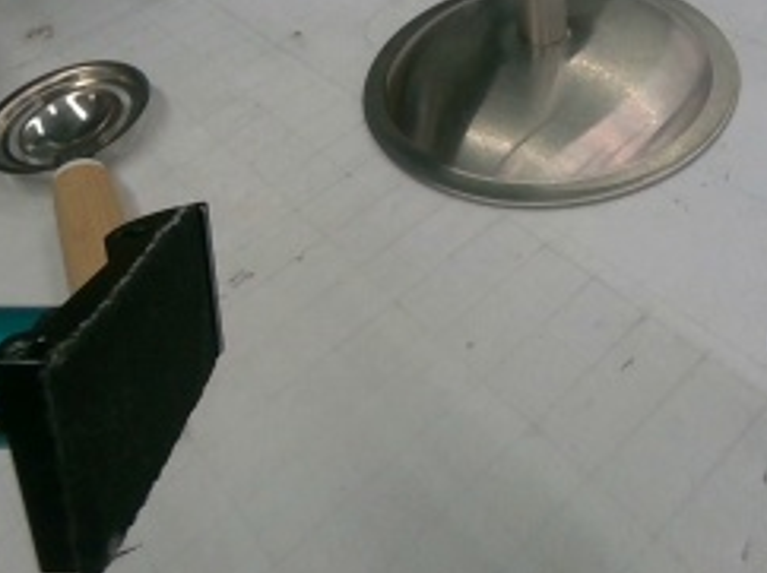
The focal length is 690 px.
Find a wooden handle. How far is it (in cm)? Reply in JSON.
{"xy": [90, 216], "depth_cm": 23.8}
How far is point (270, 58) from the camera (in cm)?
32.2
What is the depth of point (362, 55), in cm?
31.1
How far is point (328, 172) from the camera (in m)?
0.263
